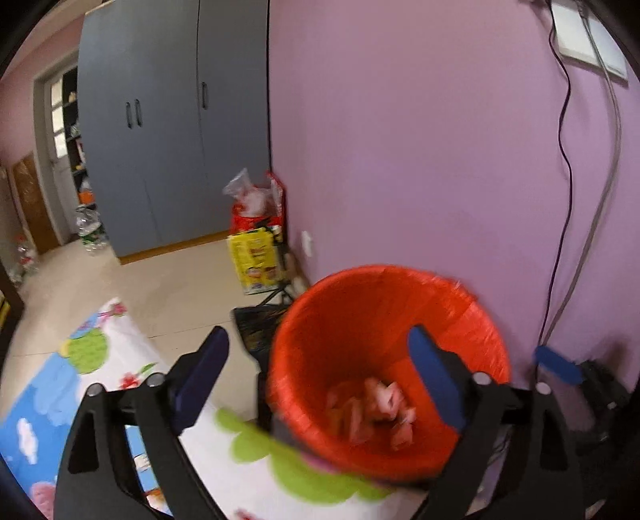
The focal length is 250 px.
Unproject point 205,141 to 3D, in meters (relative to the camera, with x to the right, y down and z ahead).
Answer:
(-0.656, -0.703, 1.185)

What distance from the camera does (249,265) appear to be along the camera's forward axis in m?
1.103

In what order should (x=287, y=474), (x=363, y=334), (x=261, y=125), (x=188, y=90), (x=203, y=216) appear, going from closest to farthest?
(x=287, y=474) → (x=363, y=334) → (x=188, y=90) → (x=261, y=125) → (x=203, y=216)

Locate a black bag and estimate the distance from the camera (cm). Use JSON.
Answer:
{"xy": [256, 324], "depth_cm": 44.6}

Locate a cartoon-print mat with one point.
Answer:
(100, 360)

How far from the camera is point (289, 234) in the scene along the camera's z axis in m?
1.366

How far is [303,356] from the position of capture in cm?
22.9

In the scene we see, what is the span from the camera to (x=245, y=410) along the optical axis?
730mm

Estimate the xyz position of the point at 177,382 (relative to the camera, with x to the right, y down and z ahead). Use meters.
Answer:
(-0.051, 0.043, 0.071)

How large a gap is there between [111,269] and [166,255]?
0.499 m

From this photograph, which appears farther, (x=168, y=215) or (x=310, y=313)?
(x=168, y=215)

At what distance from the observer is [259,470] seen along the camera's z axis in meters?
0.154

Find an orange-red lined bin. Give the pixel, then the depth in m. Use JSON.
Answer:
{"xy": [360, 304], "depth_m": 0.334}

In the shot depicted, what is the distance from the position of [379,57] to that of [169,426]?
541 millimetres

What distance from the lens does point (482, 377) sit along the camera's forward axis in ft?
0.227

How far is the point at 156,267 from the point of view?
135.8 cm

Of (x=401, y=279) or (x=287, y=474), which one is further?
(x=401, y=279)

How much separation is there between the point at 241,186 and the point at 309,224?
58.4 cm

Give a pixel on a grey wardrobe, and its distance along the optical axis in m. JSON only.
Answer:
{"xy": [172, 120], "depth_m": 1.028}

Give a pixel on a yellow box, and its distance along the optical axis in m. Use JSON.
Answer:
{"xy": [256, 260], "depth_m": 1.090}

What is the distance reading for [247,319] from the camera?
43.3 centimetres

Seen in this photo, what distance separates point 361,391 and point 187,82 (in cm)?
155.8
